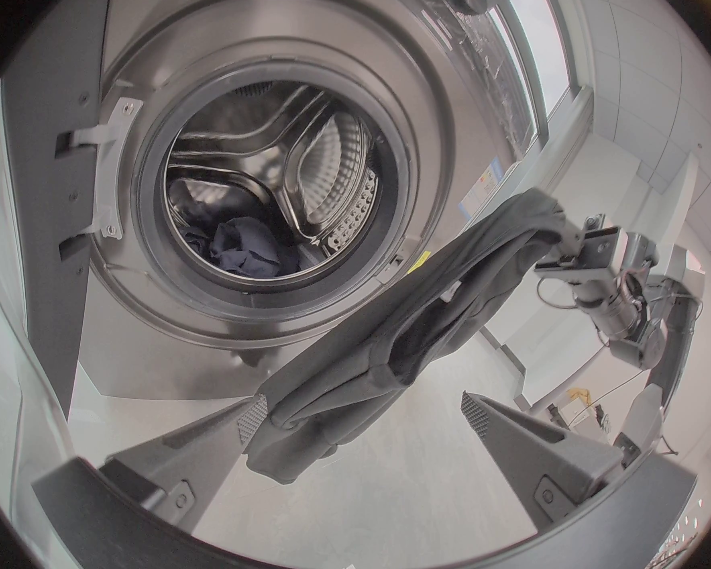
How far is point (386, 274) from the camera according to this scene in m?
0.361

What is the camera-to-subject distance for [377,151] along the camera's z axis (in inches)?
9.32

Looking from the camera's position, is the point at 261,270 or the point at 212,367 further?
the point at 261,270

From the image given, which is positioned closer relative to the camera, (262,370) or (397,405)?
(262,370)

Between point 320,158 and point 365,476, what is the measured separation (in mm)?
804

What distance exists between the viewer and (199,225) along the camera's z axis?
0.421 meters

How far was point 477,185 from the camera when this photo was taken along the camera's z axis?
29.5 centimetres

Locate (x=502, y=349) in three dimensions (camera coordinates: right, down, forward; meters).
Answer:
(1.731, 0.758, 2.077)

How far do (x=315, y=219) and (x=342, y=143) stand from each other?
20.8cm

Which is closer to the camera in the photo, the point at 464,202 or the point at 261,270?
the point at 464,202

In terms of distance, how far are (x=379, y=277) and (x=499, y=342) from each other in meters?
2.308

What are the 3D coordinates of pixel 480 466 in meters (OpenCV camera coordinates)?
(0.521, 0.758, 0.599)

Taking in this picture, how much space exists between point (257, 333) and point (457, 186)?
388 mm

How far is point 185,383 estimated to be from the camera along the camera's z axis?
0.994 ft

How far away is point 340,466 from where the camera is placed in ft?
1.372

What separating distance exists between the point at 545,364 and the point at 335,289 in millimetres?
2399

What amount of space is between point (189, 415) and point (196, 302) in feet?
1.040

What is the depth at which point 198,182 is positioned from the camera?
0.360 metres

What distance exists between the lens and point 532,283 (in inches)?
70.01

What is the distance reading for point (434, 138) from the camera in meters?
0.217

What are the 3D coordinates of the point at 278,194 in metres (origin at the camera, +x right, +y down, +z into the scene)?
(-0.181, -0.210, 0.452)

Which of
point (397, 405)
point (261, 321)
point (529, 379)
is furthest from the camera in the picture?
point (529, 379)

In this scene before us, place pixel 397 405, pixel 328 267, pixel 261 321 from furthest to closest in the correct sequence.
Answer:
pixel 397 405
pixel 328 267
pixel 261 321
